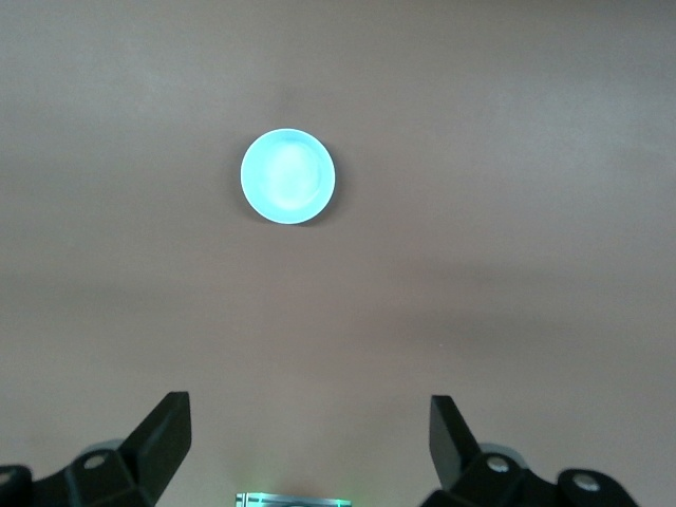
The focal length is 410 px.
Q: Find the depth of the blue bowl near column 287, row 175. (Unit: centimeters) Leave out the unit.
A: 55.9
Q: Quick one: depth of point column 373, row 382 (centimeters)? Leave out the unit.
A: 64.2
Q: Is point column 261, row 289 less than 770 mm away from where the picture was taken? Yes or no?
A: Yes.
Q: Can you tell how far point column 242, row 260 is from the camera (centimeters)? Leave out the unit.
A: 59.0
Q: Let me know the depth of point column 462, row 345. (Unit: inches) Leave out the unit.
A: 24.9
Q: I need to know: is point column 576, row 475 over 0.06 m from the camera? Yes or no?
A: Yes.
